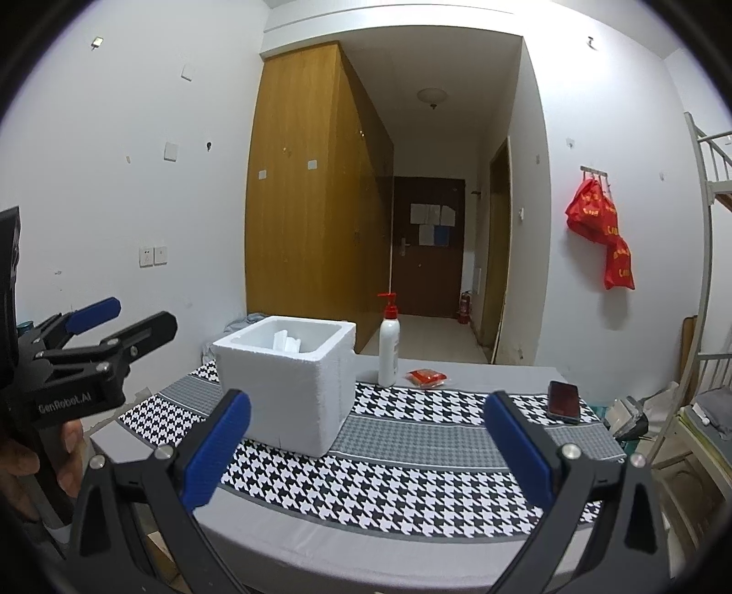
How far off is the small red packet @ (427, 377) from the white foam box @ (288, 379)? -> A string stretched from the white foam box @ (288, 379) to the small red packet @ (427, 377) would measure 34.3 cm.
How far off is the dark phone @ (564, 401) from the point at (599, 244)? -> A string stretched from the point at (599, 244) to the dark phone @ (564, 401) would measure 122.1 cm.
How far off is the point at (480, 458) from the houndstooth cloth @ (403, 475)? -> A string stretched from the houndstooth cloth @ (403, 475) to the point at (480, 458) would measure 12.5 cm.
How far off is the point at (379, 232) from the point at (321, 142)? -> A string stretched from the point at (321, 142) to the point at (379, 232) would measure 178.3 cm.
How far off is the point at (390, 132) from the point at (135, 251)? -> A string stretched from the point at (135, 251) to the point at (390, 132) would measure 339.0 cm.
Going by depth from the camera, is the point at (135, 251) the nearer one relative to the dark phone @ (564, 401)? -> nope
